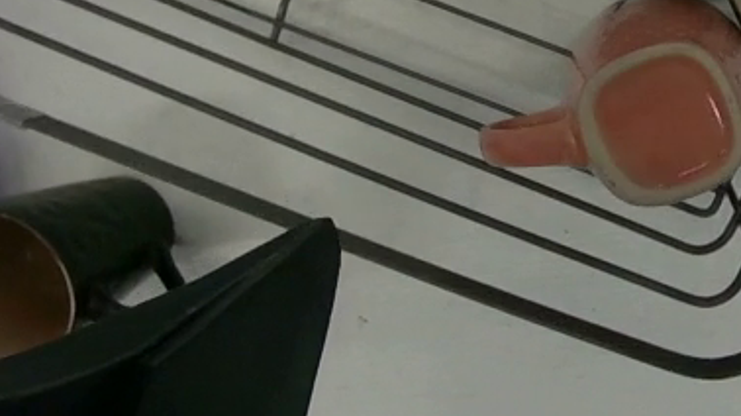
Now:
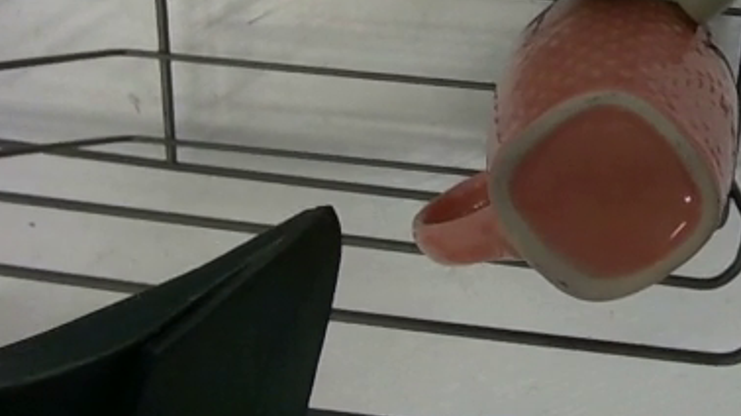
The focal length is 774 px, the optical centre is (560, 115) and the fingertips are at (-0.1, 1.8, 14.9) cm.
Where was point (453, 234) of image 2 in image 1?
[513, 139]
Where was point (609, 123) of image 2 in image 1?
[684, 70]
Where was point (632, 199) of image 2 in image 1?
[682, 131]
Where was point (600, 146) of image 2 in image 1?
[670, 87]
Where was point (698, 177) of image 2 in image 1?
[737, 128]
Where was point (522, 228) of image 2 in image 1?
[594, 133]
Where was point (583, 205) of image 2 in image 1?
[644, 126]
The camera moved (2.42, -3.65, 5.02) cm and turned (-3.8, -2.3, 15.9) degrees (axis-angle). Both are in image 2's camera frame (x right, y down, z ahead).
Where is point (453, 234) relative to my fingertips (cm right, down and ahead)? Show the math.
Match in image 1: (513, 139)
Lens distortion: small
With the camera's turn undone = (513, 139) rotated by (3.8, 2.3, -15.9) degrees = (545, 96)
Shift in y = 96 - 234 = -138 px
Pixels from centre = 96 - 115 = -19 px
Depth = (focal length · move down - pixels from centre · move ahead) / shift = (774 · (-3.65) - (-19) · 5.02) / (-138) = (-2825.1 - (-95.38)) / (-138) = -2729.72 / (-138) = 19.8 cm
Right of the camera = (x - centre x) · depth / focal length = (453 - 560) · 19.8 / 774 = -2.7 cm
Down from the camera = (y - centre y) · depth / focal length = (234 - 115) · 19.8 / 774 = 3.0 cm
Offset = (right, down, depth) - fingertips = (-2.7, 3.0, 19.8) - (-0.1, 1.8, 14.9) = (-2.6, 1.2, 4.9) cm
If I closed now, would that point be between the fingertips? no
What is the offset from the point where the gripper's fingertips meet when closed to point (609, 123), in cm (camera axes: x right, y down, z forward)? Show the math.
Match in image 1: (684, 70)
Lens distortion: small
With the camera's turn undone = (684, 70) rotated by (3.8, 2.3, -15.9) degrees = (692, -19)
Shift in y = -19 - 123 = -142 px
Pixels from centre = -19 - 115 = -134 px
Depth = (focal length · move down - pixels from centre · move ahead) / shift = (774 · (-3.65) - (-134) · 5.02) / (-142) = (-2825.1 - (-672.68)) / (-142) = -2152.42 / (-142) = 15.2 cm
Right of the camera = (x - centre x) · depth / focal length = (609 - 560) · 15.2 / 774 = 1.0 cm
Down from the camera = (y - centre y) · depth / focal length = (123 - 115) · 15.2 / 774 = 0.2 cm
Offset = (right, down, depth) - fingertips = (1.0, 0.2, 15.2) - (-0.1, 1.8, 14.9) = (1.1, -1.6, 0.3) cm
If I closed now, would that point be between the fingertips? maybe
